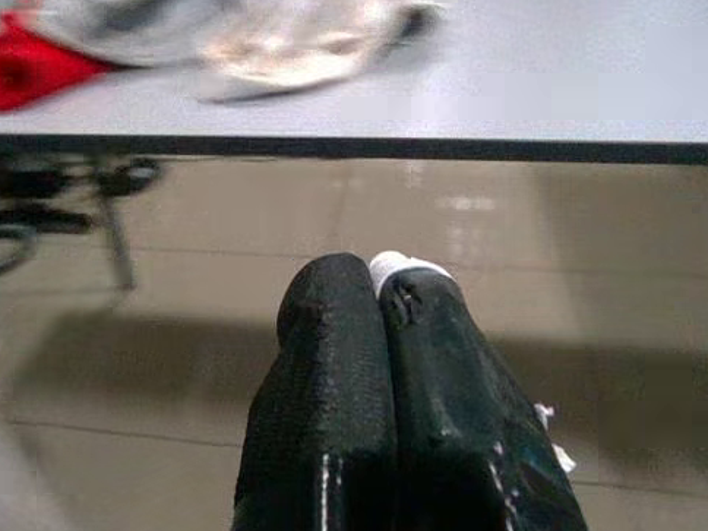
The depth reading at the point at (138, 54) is twenty-one inches.
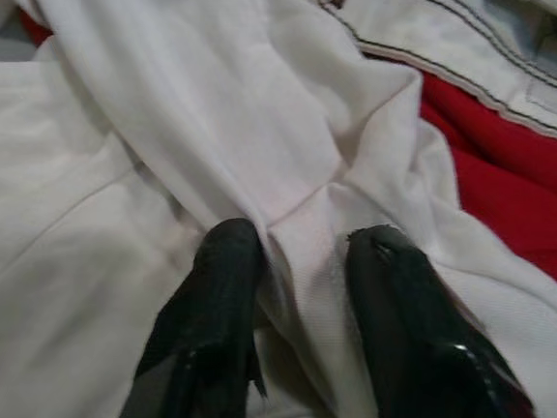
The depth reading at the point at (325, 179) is five inches.
